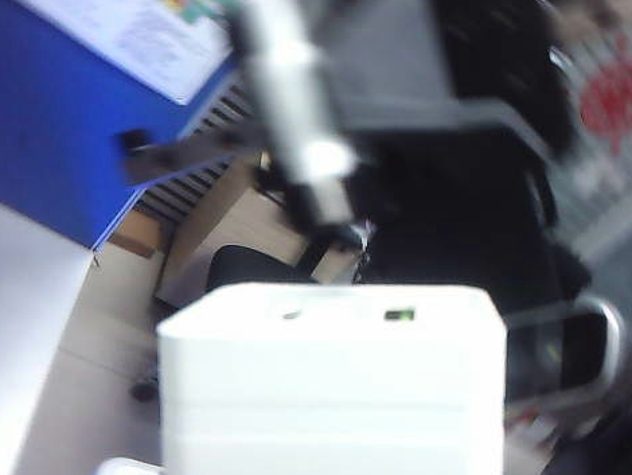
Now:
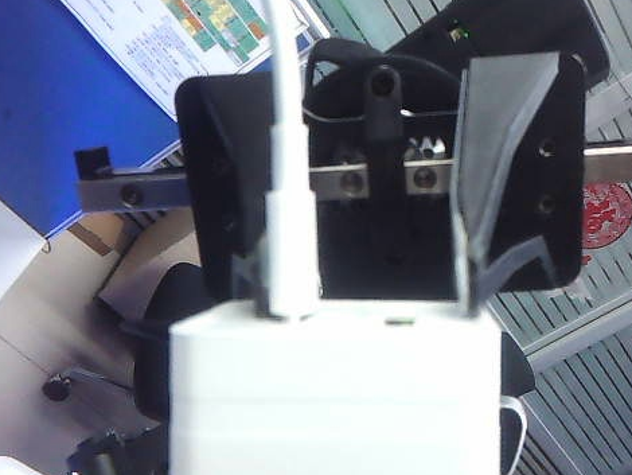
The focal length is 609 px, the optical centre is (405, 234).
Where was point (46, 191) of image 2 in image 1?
[81, 206]
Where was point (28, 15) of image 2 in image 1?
[14, 34]
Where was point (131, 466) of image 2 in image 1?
hidden
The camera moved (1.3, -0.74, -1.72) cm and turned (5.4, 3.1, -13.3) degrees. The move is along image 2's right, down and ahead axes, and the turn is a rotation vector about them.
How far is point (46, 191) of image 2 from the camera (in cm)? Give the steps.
Same point in image 1: (81, 206)
Lens distortion: small
Corrected for the turn = (81, 206) rotated by (-5.4, -3.1, 13.3) degrees = (49, 183)
Parallax in y = 183 - 191 = -8 px, too small to triangulate
Estimated depth ≈ 79.3 cm
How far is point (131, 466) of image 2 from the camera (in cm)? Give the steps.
Same point in image 1: hidden, so can't triangulate
Estimated depth ≈ 55.8 cm
